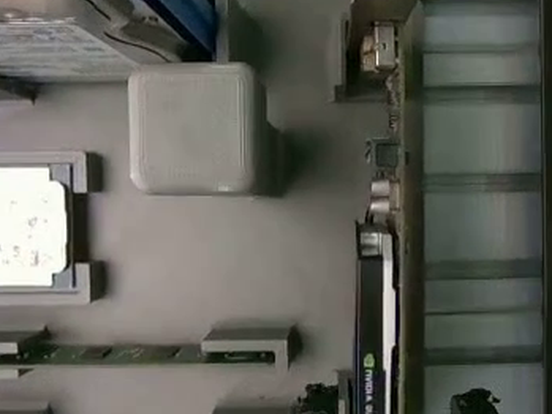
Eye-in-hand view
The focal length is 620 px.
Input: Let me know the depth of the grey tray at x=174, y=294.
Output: 29 cm, roughly.
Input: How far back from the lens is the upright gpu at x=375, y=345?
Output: Close to 20 cm.
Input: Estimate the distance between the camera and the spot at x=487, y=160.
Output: Looks like 27 cm.
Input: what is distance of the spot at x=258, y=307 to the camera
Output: Roughly 28 cm.
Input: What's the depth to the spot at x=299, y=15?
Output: Around 28 cm.
